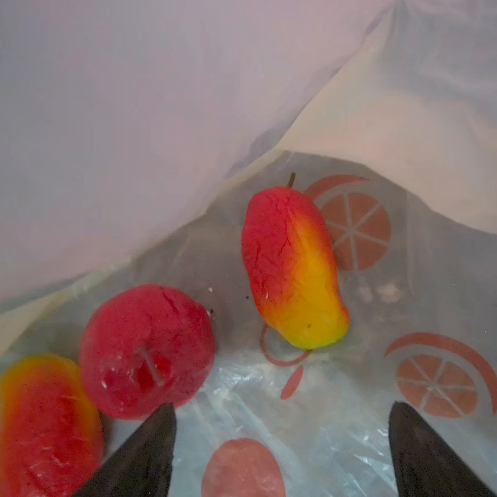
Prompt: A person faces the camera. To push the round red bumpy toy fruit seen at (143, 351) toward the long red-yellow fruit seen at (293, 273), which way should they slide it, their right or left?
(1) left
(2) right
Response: 1

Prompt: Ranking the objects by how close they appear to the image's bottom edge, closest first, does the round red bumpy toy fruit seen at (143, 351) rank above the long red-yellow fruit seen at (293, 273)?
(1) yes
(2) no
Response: 1

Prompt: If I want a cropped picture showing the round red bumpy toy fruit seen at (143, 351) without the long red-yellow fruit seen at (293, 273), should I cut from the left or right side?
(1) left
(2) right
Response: 2

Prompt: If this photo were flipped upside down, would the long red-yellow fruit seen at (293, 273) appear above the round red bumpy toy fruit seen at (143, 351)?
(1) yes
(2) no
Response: 2

